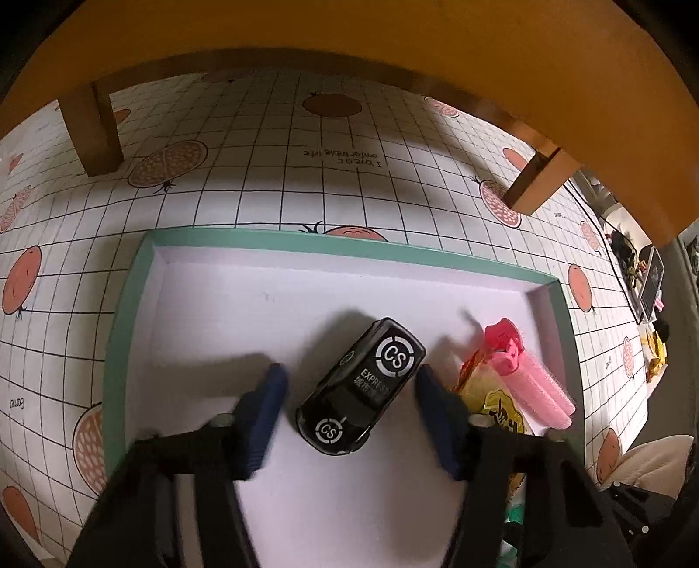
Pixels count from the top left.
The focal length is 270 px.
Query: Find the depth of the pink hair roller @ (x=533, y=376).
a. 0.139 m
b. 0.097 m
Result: a
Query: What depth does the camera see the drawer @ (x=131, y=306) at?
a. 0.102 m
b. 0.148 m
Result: a
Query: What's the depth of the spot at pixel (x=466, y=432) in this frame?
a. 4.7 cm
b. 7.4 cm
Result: b
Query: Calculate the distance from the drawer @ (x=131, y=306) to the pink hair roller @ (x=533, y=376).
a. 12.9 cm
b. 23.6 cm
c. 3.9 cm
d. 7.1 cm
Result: b
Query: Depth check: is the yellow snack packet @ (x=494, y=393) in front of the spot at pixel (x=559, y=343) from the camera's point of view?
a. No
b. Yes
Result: b
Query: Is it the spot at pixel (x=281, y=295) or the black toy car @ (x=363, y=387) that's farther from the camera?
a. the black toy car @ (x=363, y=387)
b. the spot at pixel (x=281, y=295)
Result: b
